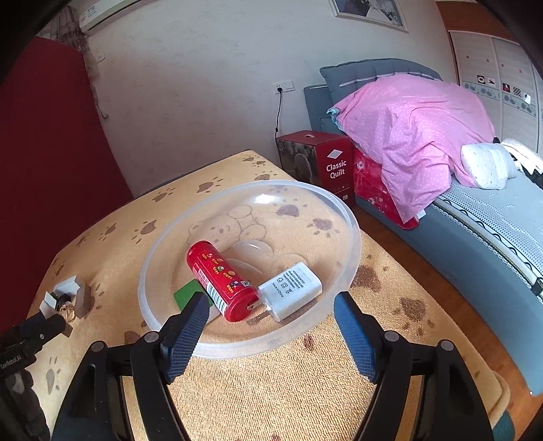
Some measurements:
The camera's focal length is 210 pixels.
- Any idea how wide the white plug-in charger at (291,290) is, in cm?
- Best guess: 3.2 centimetres.
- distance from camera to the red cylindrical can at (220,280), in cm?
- Its depth is about 16.4 centimetres.
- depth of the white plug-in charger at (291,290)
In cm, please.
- 15.3 centimetres, roughly.
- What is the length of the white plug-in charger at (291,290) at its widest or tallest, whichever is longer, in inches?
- It's about 1.8 inches long.
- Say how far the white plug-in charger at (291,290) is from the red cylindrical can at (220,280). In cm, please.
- It comes to 5.7 centimetres.
